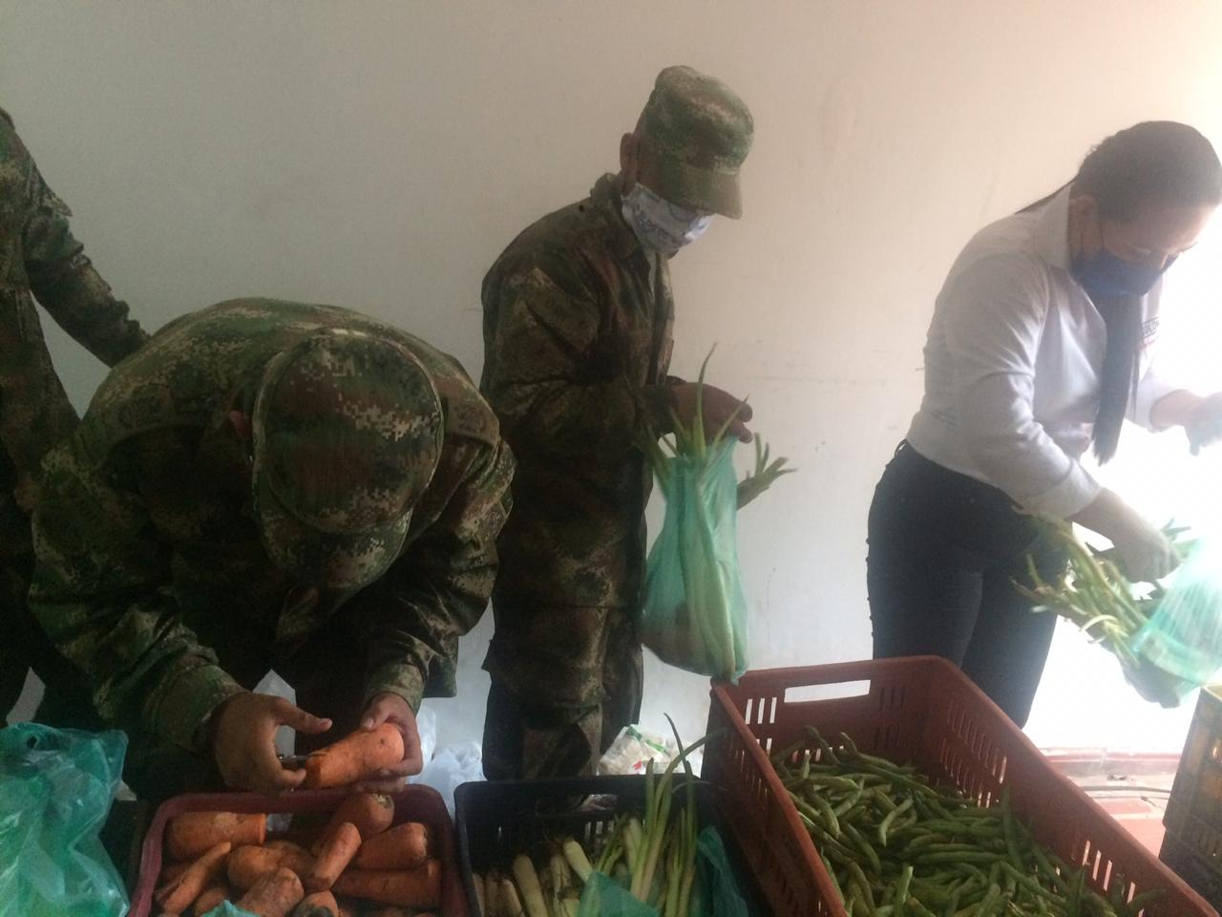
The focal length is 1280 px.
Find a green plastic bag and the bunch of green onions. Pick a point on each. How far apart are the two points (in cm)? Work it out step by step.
Green plastic bag: at (697, 570), depth ≈ 202.8 cm
Bunch of green onions: at (1098, 590), depth ≈ 204.9 cm
Offset across the image ≈ 64.5 cm
Depth offset = 204.9 - 202.8 = 2.1 cm
Straight-line distance = sqrt(offset across the image^2 + depth offset^2) = sqrt(64.5^2 + 2.1^2) = 64.5 cm
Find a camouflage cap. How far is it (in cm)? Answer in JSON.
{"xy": [343, 454], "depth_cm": 138.6}
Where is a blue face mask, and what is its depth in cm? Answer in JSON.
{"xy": [1115, 275], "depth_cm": 202.8}
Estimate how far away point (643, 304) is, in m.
2.031
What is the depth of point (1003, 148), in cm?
269.7
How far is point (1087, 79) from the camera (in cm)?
268.9
